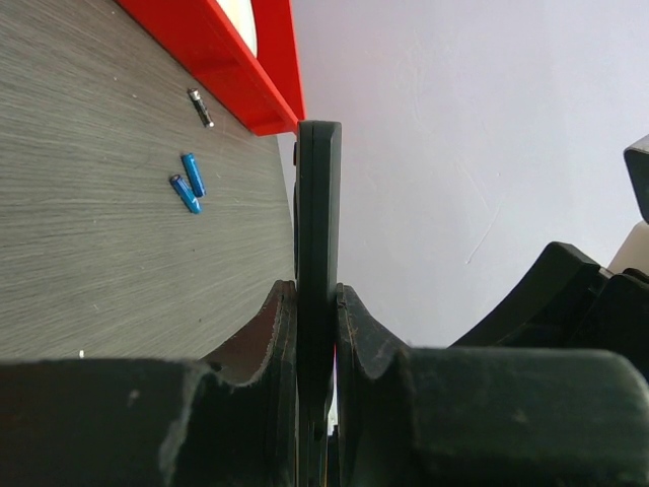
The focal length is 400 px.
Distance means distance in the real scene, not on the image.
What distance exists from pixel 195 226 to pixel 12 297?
0.20m

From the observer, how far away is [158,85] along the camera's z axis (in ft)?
1.17

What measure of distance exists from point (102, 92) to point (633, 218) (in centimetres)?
79.3

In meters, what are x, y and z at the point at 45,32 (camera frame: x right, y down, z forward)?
(-0.171, -0.129, 0.240)

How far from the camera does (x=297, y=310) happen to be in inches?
4.57

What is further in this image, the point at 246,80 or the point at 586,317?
the point at 246,80

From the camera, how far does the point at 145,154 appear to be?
1.049 feet

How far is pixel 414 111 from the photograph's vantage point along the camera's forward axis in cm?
71.8

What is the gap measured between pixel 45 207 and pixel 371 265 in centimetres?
58.7

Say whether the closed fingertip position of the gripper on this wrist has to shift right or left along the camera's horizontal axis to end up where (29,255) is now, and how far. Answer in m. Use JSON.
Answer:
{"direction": "left", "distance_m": 0.152}

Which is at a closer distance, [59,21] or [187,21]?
[59,21]

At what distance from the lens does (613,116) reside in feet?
2.19

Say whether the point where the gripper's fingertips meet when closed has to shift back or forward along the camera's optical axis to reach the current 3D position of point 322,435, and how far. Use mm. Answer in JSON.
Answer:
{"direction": "back", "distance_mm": 22}

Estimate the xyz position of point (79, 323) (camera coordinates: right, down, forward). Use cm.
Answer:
(-14.4, 4.5, 23.1)

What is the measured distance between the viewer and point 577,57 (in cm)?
66.9

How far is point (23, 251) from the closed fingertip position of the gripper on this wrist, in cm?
16.3

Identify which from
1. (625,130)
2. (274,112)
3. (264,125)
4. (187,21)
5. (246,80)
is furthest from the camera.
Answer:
(625,130)

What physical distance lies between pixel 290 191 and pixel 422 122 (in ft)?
0.89

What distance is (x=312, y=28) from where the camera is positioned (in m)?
0.74

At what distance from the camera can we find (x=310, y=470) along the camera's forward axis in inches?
5.09

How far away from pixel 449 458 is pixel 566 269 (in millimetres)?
158

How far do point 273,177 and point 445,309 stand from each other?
0.40 metres

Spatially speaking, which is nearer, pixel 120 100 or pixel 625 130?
pixel 120 100

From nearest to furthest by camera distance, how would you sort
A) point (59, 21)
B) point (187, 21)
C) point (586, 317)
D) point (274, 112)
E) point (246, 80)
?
point (586, 317) → point (59, 21) → point (187, 21) → point (246, 80) → point (274, 112)

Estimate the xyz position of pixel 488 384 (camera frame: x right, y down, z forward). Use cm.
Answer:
(1.4, 1.1, 3.3)

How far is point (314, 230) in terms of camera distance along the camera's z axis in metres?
0.11

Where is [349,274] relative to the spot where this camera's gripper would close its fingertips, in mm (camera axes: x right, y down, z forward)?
(49, 36, 609)
